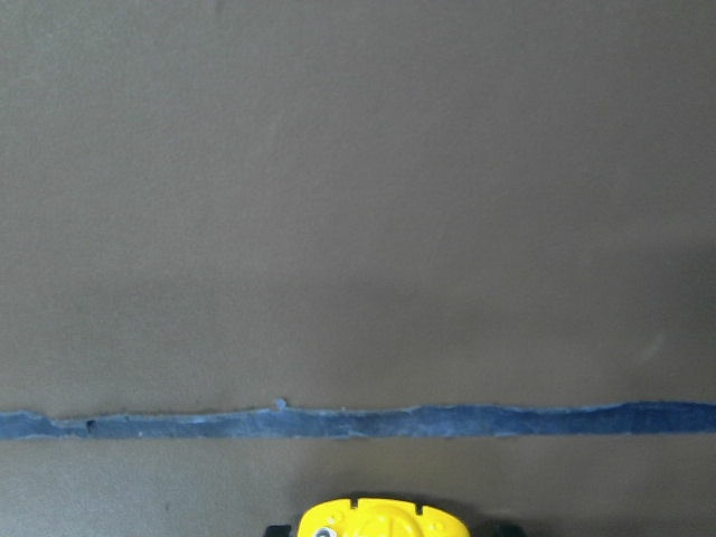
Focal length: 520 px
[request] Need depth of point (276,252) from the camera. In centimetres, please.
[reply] 13.0 cm, roughly.
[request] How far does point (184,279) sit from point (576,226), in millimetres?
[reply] approx 98 mm
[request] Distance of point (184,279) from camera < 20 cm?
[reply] Yes
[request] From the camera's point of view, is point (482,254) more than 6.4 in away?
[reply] No
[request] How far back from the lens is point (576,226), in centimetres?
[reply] Estimated at 12.5 cm.
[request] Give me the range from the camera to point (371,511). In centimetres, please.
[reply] Looks like 13.8 cm.
